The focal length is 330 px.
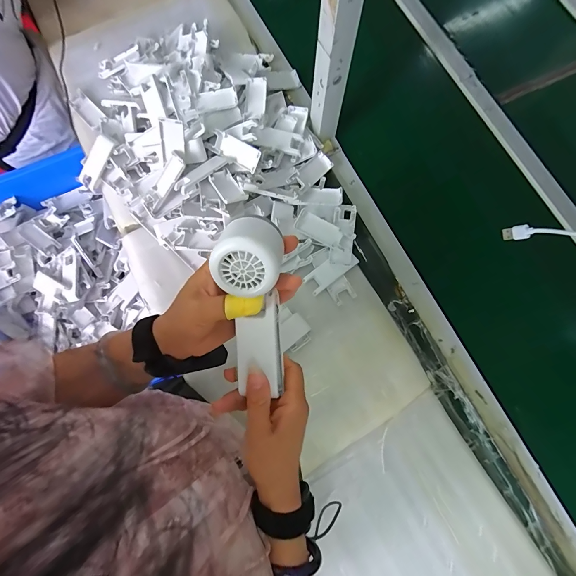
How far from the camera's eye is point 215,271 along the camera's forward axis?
270mm

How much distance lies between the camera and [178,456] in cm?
28.9

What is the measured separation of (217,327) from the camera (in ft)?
1.009

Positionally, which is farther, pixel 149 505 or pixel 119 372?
pixel 119 372

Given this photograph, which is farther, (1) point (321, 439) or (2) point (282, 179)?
(2) point (282, 179)

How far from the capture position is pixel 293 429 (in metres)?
0.301

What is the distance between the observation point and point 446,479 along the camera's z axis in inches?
20.24

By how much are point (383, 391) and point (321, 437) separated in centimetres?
12.6

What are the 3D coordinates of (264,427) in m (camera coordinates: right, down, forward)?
(-0.021, 0.123, 0.290)

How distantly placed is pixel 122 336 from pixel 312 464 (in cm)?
35.5

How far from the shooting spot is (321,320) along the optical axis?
56.7 cm

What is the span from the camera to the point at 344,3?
1.358ft

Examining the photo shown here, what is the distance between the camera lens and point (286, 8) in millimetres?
814

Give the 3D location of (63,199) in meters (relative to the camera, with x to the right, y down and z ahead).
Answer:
(-0.523, -0.207, 0.761)

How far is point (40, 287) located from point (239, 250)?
661 millimetres

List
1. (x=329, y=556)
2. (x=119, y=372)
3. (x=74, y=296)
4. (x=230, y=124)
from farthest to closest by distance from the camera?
(x=74, y=296) → (x=230, y=124) → (x=329, y=556) → (x=119, y=372)

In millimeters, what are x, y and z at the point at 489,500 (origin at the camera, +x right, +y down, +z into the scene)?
(310, 327, 503)

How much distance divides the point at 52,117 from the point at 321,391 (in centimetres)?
85.9

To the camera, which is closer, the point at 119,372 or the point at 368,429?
the point at 119,372

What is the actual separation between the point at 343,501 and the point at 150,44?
2.983 feet

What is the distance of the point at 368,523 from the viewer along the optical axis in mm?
506

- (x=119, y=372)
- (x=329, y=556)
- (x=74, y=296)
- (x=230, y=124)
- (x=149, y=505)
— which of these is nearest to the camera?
(x=149, y=505)

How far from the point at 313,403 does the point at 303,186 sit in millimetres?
379
